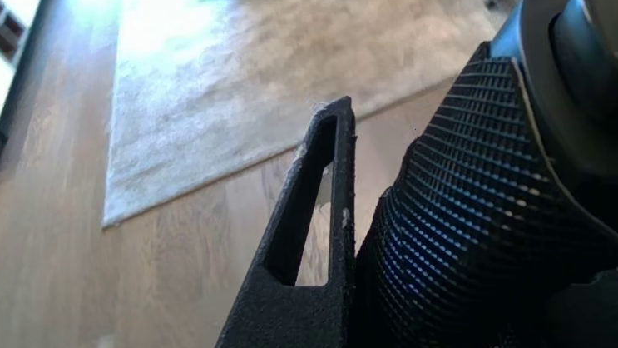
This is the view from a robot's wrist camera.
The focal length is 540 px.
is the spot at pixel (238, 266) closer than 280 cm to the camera yes
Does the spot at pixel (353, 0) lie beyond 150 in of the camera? no
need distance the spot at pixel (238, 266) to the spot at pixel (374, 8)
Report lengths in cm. 120
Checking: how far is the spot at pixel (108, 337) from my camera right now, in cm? 169
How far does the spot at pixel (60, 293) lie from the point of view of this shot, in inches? 74
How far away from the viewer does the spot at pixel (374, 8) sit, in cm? 219
